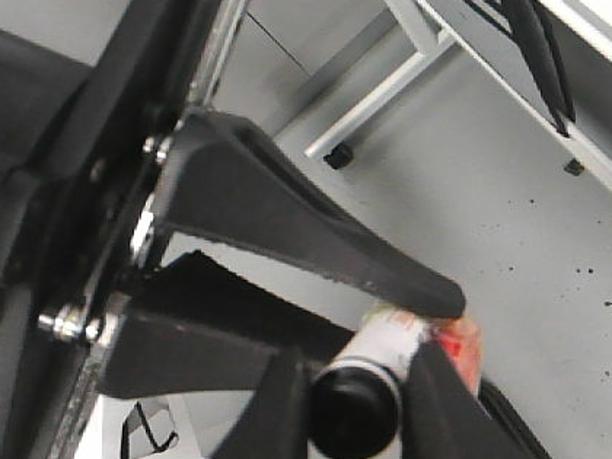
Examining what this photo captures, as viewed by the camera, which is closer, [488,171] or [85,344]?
[85,344]

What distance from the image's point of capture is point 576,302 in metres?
1.089

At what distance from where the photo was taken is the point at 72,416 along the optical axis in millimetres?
173

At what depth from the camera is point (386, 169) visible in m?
1.315

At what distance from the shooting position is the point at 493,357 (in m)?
1.125

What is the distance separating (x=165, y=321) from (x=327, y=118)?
1.250 m

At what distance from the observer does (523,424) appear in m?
1.071

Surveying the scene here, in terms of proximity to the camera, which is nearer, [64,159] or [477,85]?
[64,159]

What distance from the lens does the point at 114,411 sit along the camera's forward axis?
1.833 feet

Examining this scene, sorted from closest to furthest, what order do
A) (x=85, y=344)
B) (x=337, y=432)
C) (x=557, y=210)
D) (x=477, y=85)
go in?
(x=337, y=432)
(x=85, y=344)
(x=557, y=210)
(x=477, y=85)

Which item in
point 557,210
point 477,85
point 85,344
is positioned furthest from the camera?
point 477,85

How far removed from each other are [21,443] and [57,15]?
0.976m

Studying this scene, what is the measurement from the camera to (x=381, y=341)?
0.404 feet

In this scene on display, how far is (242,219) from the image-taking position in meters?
0.149

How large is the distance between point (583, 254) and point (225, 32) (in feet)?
3.441

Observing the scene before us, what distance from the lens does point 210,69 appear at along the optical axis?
0.545ft

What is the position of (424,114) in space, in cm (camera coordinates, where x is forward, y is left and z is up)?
(131.0, -22.1, 21.5)

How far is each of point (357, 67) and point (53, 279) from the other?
1.277 metres

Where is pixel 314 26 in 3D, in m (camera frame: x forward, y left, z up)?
(1.234, -0.014, 0.352)

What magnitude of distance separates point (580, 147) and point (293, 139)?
0.773 metres

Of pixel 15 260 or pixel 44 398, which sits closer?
pixel 15 260

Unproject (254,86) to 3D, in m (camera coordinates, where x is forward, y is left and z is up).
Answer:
(1.292, 0.093, 0.258)

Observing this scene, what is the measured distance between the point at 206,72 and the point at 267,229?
1.66 inches
